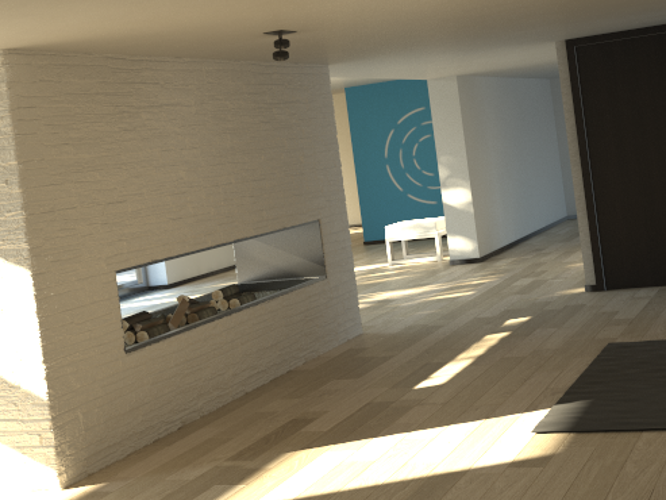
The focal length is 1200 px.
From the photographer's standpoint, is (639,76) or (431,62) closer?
(639,76)

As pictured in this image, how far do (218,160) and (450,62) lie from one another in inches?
149

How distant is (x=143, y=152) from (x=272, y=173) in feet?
5.00

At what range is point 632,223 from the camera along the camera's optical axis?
9188 millimetres

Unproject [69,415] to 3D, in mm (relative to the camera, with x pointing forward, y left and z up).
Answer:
(5405, 1183, -740)

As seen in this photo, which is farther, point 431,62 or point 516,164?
point 516,164

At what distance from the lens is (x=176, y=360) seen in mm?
6292

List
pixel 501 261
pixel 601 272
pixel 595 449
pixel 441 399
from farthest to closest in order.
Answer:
1. pixel 501 261
2. pixel 601 272
3. pixel 441 399
4. pixel 595 449

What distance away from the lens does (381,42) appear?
7.31m

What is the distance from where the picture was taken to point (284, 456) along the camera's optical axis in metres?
5.43

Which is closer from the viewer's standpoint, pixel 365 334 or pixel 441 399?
pixel 441 399

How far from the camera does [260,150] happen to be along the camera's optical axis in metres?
7.43

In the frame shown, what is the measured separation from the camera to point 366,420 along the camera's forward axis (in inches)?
233

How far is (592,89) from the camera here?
30.1 ft

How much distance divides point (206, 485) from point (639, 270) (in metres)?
5.09

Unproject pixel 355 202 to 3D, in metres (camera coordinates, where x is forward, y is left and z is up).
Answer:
(20.73, -0.40, 0.83)

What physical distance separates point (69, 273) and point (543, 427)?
223 cm

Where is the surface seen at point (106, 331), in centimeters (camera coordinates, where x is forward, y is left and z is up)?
(572, 108, -39)

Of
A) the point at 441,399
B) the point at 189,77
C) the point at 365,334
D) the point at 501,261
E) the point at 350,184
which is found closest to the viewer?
the point at 441,399

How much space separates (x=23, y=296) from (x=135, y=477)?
944 millimetres

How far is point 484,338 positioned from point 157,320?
228 cm

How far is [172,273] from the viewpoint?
46.0 ft

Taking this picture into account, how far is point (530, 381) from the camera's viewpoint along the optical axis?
6.35 meters
